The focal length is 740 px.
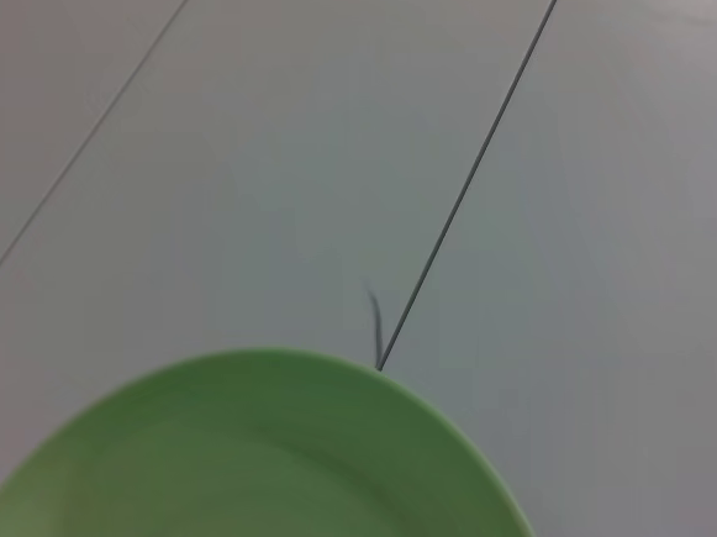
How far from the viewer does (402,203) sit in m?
0.586

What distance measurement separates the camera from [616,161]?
0.562 meters

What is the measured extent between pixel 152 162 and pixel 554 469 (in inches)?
16.52

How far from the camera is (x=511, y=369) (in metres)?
0.512

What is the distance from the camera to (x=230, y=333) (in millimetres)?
571

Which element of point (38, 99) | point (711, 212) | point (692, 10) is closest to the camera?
point (711, 212)

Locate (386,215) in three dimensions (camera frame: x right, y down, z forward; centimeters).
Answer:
(2.2, -4.2, 58.5)

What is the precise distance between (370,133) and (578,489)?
320 millimetres

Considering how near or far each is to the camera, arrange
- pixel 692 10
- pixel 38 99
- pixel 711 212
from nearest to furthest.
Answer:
pixel 711 212
pixel 692 10
pixel 38 99

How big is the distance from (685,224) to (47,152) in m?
0.546

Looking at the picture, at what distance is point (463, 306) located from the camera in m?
0.539

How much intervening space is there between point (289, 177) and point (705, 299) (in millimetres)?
328

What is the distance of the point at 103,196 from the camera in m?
0.656

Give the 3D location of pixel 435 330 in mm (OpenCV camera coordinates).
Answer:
(55, 45, 536)

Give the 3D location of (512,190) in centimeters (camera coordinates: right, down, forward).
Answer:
(11.8, -6.0, 57.1)

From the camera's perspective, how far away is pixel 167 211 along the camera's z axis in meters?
0.634

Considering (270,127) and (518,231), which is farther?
(270,127)

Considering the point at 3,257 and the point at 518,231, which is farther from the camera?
the point at 3,257

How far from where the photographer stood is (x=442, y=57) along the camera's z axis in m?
0.640

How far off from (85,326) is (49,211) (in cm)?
12.5

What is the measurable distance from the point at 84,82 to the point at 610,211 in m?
0.499

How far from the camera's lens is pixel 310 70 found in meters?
0.668

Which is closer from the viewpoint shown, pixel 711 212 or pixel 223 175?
pixel 711 212
